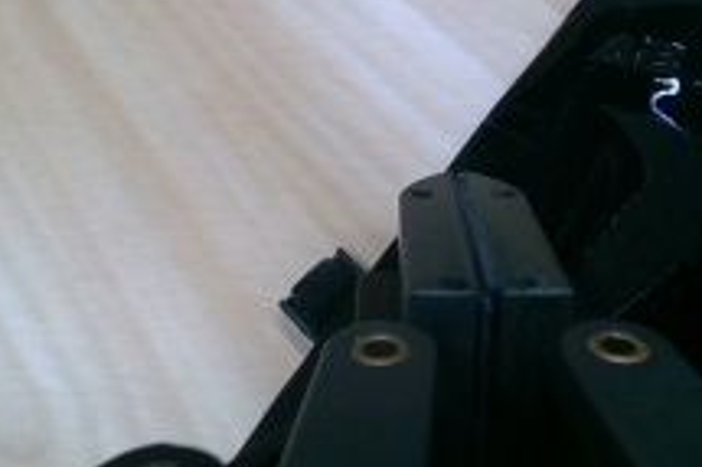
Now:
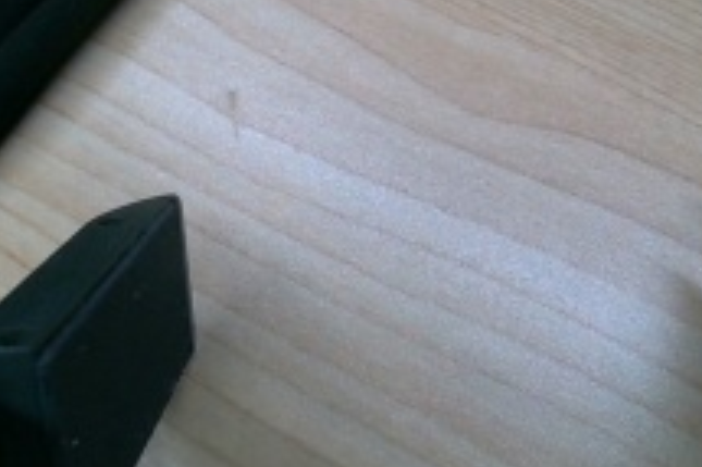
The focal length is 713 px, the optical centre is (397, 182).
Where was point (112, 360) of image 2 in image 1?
on the gripper
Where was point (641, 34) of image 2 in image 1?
out of view
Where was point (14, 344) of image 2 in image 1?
on the gripper
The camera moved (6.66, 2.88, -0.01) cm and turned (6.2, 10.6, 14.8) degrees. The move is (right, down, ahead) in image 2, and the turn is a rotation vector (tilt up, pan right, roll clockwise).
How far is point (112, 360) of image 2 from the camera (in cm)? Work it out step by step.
Same point in image 1: it moves with the camera, so can't triangulate
Estimated depth ≈ 6.8 cm
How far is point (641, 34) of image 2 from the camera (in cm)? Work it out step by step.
Same point in image 1: out of view, so can't triangulate
Estimated depth ≈ 13.1 cm
